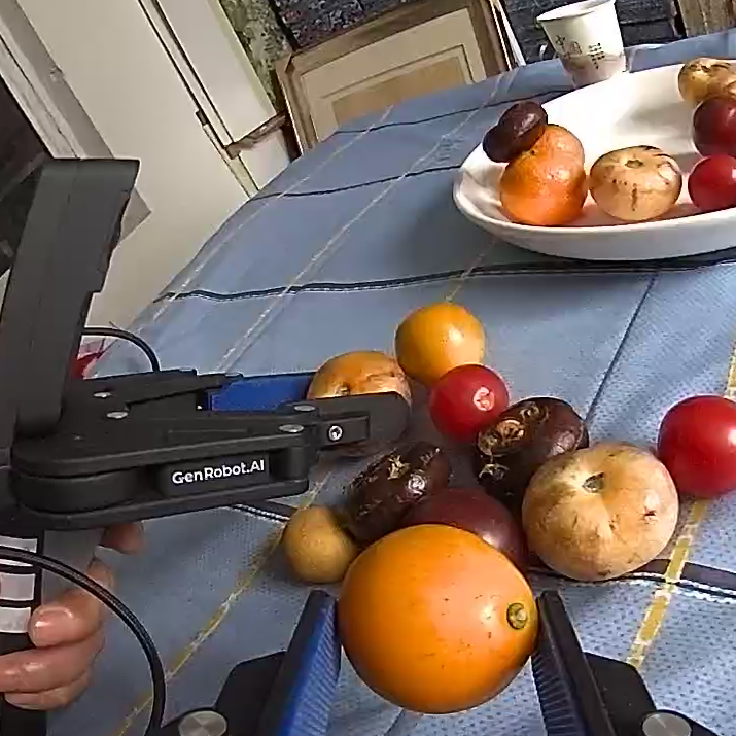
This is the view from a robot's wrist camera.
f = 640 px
[request] Can the hand, opened 3 inches, get around the orange at (435, 612)? (Y/N)
[reply] Y
[request] Depth estimate for the tomato at (710, 446), please. Give it in inches. Use a full sentence.
[reply] The tomato at (710, 446) is at a depth of 6.7 inches.
[request] Where along the depth axis is the orange at (435, 612), counting from the camera, in inches? Use a full sentence.
[reply] Along the camera's viewing axis, the orange at (435, 612) is 4.3 inches out.
